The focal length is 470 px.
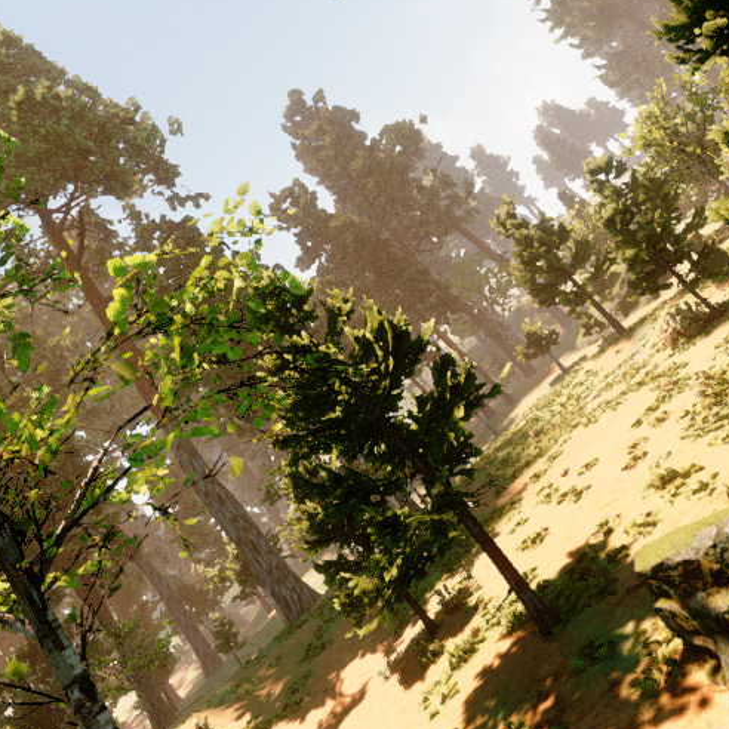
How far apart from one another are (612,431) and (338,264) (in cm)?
4307

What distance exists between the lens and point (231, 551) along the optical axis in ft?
121

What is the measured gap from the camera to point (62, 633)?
634 cm

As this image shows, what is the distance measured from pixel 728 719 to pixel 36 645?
35.3 metres

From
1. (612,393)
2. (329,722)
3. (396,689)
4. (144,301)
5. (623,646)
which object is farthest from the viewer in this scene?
(612,393)

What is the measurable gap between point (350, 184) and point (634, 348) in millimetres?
48359

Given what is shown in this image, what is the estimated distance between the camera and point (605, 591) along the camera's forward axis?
8.44 meters

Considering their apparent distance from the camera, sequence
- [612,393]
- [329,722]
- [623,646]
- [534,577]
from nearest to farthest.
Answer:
[623,646], [534,577], [329,722], [612,393]

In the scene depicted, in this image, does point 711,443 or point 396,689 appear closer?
point 711,443

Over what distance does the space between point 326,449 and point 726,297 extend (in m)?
19.1

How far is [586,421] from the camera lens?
19.6 metres

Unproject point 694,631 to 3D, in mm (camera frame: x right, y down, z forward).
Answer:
(3782, 3031, 5485)

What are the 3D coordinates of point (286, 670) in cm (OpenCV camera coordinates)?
(-286, 1145, 1930)

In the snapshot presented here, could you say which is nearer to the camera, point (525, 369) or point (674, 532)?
point (674, 532)

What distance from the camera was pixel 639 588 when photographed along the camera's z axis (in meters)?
7.83

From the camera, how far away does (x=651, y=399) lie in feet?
51.7

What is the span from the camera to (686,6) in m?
4.89

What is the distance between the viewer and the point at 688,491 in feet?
29.5

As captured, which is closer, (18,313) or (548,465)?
(548,465)

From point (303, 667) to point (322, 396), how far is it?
45.4 ft

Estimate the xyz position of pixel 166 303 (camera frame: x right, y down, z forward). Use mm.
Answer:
(-2115, -688, 5212)

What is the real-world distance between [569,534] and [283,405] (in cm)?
775

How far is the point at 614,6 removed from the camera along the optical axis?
71944 mm
